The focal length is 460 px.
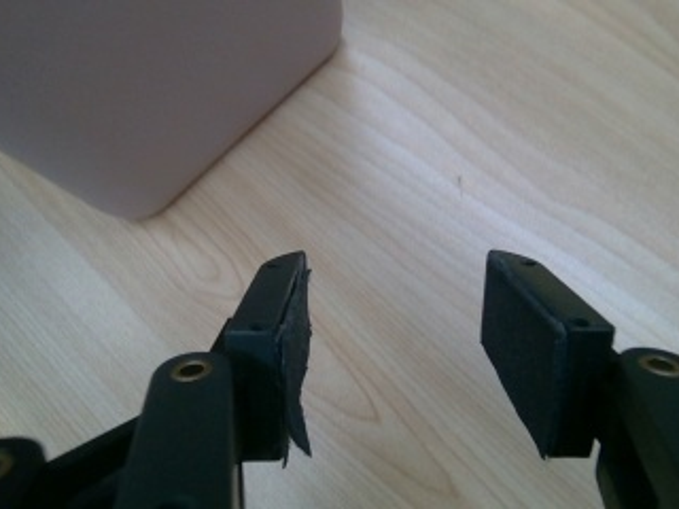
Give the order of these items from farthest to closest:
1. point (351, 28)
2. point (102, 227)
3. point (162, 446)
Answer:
point (351, 28) → point (102, 227) → point (162, 446)

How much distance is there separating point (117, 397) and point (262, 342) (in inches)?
5.93

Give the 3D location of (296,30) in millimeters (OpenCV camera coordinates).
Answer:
(-18, -93, 192)

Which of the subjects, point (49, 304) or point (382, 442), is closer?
point (382, 442)

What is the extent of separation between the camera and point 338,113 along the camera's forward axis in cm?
22.2

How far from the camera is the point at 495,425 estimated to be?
0.177 meters

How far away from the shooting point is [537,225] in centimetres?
19.8

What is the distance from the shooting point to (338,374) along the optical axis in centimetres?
18.8

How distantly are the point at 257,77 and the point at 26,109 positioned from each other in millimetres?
89

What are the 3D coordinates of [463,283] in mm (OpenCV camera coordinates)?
(53, 12, 194)

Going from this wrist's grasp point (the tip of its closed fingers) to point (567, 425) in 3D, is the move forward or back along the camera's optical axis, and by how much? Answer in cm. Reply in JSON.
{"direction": "back", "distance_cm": 3.8}

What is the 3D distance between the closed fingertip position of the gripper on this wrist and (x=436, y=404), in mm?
91

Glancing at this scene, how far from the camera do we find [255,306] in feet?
0.270

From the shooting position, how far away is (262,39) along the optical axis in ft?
0.593

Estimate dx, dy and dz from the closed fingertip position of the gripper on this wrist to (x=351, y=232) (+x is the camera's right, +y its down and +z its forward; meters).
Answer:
(-0.008, -0.016, 0.092)

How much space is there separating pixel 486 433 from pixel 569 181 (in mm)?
115

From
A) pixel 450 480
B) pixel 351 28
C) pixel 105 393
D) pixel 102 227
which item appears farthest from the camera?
pixel 351 28

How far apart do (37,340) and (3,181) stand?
0.269 feet

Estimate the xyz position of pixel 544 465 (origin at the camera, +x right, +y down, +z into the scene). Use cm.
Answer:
(7.8, 8.0, 17.1)

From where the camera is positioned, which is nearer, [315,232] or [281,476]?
[281,476]

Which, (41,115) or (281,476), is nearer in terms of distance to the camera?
(41,115)

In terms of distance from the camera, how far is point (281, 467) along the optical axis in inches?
7.07

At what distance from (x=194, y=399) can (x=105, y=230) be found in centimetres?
17.7

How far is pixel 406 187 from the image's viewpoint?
20.8cm

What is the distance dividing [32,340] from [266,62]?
0.155 m

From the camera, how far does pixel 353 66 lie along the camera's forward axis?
0.229 m

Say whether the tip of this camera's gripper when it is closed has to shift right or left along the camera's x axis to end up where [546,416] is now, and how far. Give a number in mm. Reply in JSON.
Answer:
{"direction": "right", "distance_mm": 21}
